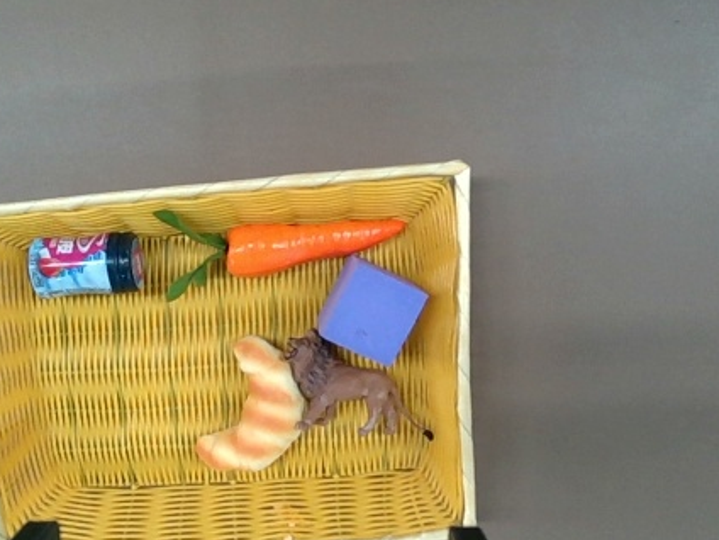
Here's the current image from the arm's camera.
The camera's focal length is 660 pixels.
**Question:** Check: the yellow basket at pixel 82,384 nearer than 30 cm to camera? Write 1 for yes and 0 for no.
**Answer:** 0

**Question:** Determine the distance from the spot at 389,476 to the yellow basket at pixel 82,384.
**Answer:** Taking depth into account, the spot at 389,476 and the yellow basket at pixel 82,384 are 27.5 cm apart.

**Question:** How far is the spot at 704,163 from where the picture was taken?
**Answer:** The distance from the camera to the spot at 704,163 is 55.3 cm.

**Question:** Given 100 cm, is the spot at 568,467 nearer the camera than that? Write 1 for yes and 0 for no.
**Answer:** 1

**Question:** Tell me the distance from the camera to the spot at 443,515.
**Answer:** The spot at 443,515 has a depth from the camera of 52.7 cm.

